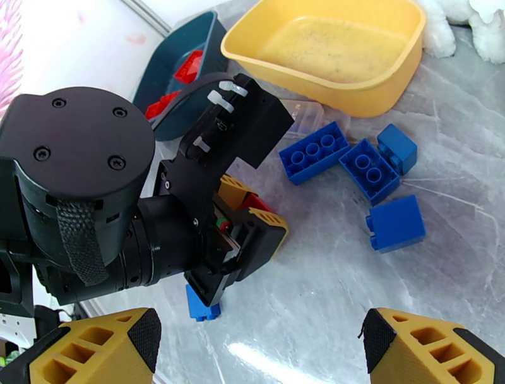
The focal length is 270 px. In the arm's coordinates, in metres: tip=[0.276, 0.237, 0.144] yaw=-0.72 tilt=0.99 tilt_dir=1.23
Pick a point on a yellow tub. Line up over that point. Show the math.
Yellow tub: at (348, 55)
Spot straight below the gripper: (342, 309)
Error right in the picture ≈ 0.052 m
Error up in the picture ≈ 0.272 m
Picture right, in the arm's axes = (cos(yaw), sin(yaw)) = (cos(-0.72), sin(-0.72)) = (0.752, -0.659)
Picture up, in the arm's axes = (-sin(yaw), cos(yaw)) = (0.659, 0.752)
Move = error right × picture right + error up × picture up = 0.052 × (0.752, -0.659) + 0.272 × (0.659, 0.752) = (0.218, 0.170) m
New position = tip + move = (0.276, 0.237) + (0.218, 0.170) = (0.494, 0.407) m
Length of the move = √(0.218² + 0.170²) = 0.276 m
Lined up before the move (within 0.02 m)? 0.276 ≥ 0.02, so no
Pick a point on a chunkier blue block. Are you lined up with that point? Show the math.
Chunkier blue block: at (397, 224)
Spot straight below the gripper: (342, 309)
Error right in the picture ≈ 0.053 m
Error up in the picture ≈ 0.057 m
Picture right, in the arm's axes = (cos(yaw), sin(yaw)) = (cos(-0.72), sin(-0.72)) = (0.752, -0.659)
Picture up, in the arm's axes = (-sin(yaw), cos(yaw)) = (0.659, 0.752)
Move = error right × picture right + error up × picture up = 0.053 × (0.752, -0.659) + 0.057 × (0.659, 0.752) = (0.077, 0.008) m
New position = tip + move = (0.276, 0.237) + (0.077, 0.008) = (0.353, 0.245) m
Length of the move = √(0.077² + 0.008²) = 0.077 m
Lined up (within 0.02 m)? 0.077 ≥ 0.02, so no
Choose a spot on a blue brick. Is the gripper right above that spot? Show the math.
Blue brick: at (363, 163)
Spot straight below the gripper: (342, 309)
Error right in the picture ≈ 0.035 m
Error up in the picture ≈ 0.120 m
Picture right, in the arm's axes = (cos(yaw), sin(yaw)) = (cos(-0.72), sin(-0.72)) = (0.752, -0.659)
Picture up, in the arm's axes = (-sin(yaw), cos(yaw)) = (0.659, 0.752)
Move = error right × picture right + error up × picture up = 0.035 × (0.752, -0.659) + 0.120 × (0.659, 0.752) = (0.105, 0.067) m
New position = tip + move = (0.276, 0.237) + (0.105, 0.067) = (0.381, 0.304) m
Length of the move = √(0.105² + 0.067²) = 0.125 m
Lined up (within 0.02 m)? 0.125 ≥ 0.02, so no
